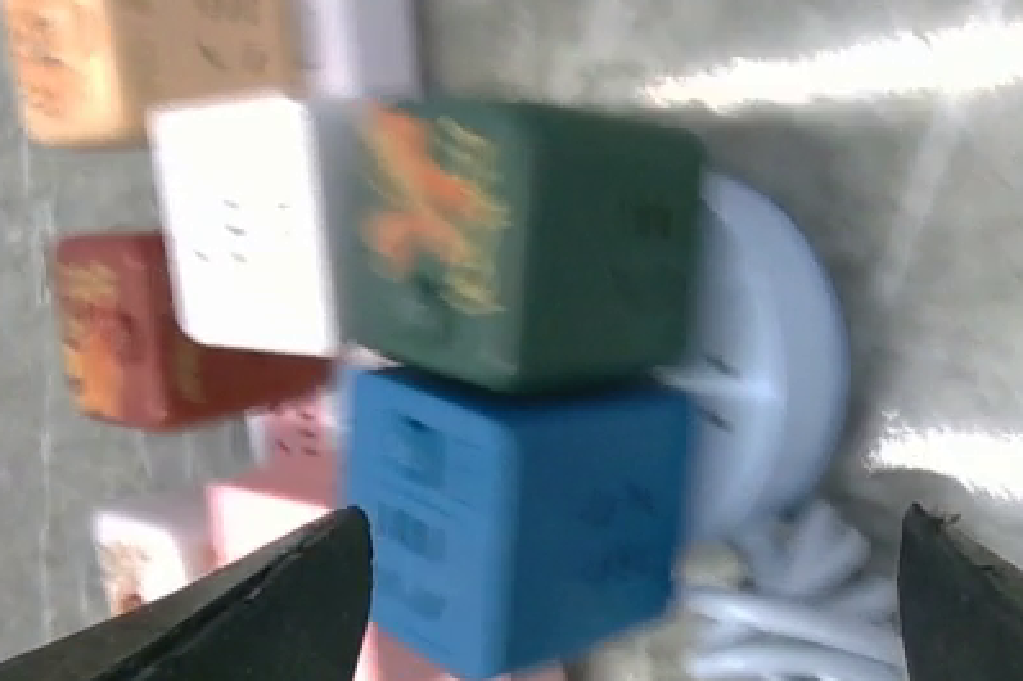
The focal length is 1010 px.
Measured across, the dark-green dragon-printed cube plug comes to 77 mm.
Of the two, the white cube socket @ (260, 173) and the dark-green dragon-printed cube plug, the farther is the white cube socket.
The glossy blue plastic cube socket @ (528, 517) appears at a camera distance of 203 mm.
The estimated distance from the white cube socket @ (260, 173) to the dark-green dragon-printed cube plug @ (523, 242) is 84 mm.
